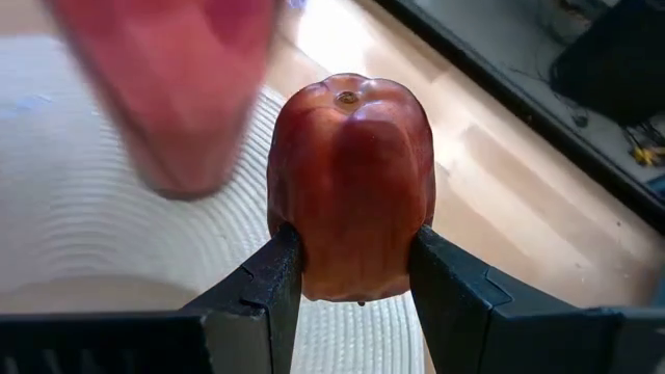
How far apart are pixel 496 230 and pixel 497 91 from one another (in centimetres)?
16.0

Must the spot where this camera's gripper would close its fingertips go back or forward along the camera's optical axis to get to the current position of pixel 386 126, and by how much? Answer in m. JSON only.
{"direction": "back", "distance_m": 0.020}

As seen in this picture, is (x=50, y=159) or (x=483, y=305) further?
(x=50, y=159)

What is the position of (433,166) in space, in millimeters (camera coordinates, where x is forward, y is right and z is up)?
(105, 32, 6)

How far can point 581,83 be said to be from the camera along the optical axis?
1942 mm

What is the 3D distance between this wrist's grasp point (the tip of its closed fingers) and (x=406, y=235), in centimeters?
1.7

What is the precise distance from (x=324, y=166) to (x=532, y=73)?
2.44 m

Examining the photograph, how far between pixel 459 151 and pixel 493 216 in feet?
0.20

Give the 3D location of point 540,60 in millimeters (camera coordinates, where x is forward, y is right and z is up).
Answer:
(2167, 1372, 816)

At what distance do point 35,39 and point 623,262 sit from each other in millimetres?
477

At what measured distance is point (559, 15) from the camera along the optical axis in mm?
2590

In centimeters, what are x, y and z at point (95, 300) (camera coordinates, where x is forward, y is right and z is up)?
(16.2, -11.4, -5.5)

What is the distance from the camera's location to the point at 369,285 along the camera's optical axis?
10.4 cm

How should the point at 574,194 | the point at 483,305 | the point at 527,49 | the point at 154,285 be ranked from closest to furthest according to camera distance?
the point at 483,305 < the point at 154,285 < the point at 574,194 < the point at 527,49

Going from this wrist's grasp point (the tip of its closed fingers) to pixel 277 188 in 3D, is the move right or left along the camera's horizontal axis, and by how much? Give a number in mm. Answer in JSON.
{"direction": "left", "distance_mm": 26}

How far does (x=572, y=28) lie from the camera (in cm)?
253.6

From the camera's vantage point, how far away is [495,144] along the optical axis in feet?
1.01

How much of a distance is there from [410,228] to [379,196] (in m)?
0.01

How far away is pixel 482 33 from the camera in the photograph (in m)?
2.14

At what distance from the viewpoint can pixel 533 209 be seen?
0.28 meters

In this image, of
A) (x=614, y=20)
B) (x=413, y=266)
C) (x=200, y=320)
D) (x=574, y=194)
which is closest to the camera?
(x=200, y=320)

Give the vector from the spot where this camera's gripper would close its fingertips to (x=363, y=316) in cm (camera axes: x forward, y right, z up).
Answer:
(8.6, 0.9, -5.7)

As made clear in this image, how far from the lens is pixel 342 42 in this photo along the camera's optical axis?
0.32 metres

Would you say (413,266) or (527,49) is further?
(527,49)

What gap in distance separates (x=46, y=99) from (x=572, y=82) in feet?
7.99

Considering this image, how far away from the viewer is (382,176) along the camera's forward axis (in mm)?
90

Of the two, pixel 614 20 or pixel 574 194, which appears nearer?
pixel 574 194
